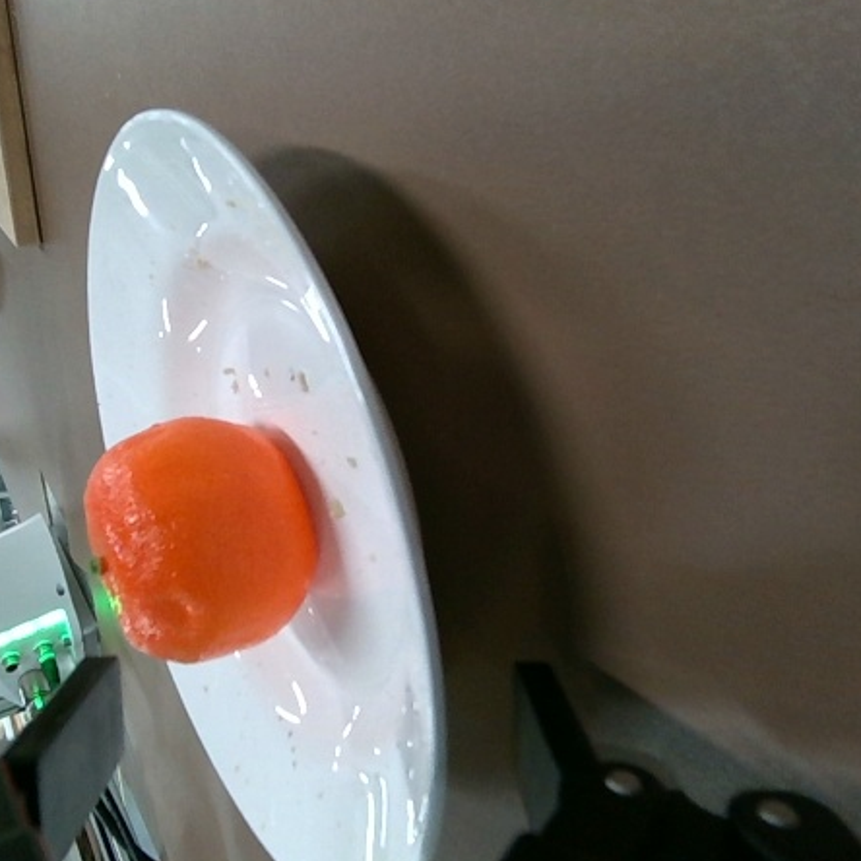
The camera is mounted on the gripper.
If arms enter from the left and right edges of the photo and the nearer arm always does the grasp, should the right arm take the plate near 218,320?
No
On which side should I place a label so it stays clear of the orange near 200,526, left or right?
Right
